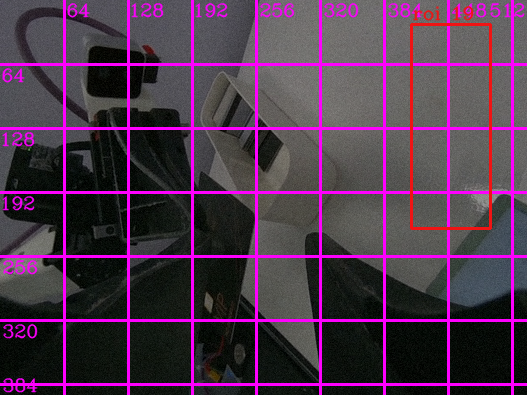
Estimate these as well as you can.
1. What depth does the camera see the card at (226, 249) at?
~0.175 meters
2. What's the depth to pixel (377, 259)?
~0.342 meters
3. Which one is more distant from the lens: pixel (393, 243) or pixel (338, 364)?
pixel (393, 243)
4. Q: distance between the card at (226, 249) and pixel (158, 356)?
~0.097 meters
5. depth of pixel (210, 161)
~0.795 meters
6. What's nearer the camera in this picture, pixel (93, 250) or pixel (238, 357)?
pixel (93, 250)
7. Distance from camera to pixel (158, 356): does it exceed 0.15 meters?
no
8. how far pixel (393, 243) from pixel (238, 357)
~0.301 meters
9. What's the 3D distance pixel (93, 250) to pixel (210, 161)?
~0.486 meters
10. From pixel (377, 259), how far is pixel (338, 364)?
~0.272 meters
